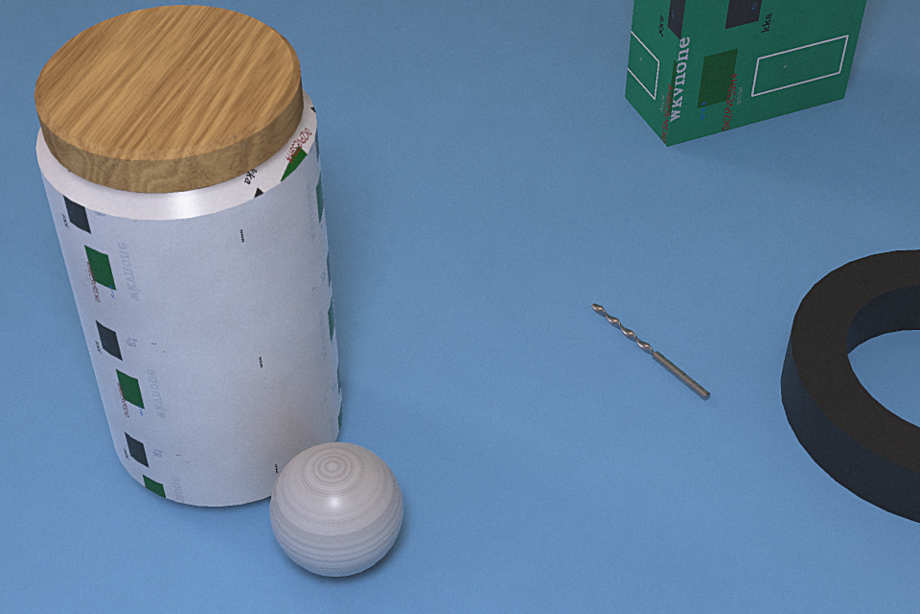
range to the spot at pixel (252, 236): 40 centimetres.
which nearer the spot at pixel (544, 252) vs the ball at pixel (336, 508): The ball at pixel (336, 508).
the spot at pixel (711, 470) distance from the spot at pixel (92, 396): 23 centimetres.
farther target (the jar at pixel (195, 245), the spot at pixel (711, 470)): The spot at pixel (711, 470).
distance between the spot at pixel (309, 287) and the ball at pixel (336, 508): 7 centimetres.
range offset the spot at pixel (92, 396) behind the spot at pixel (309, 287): 8 centimetres.
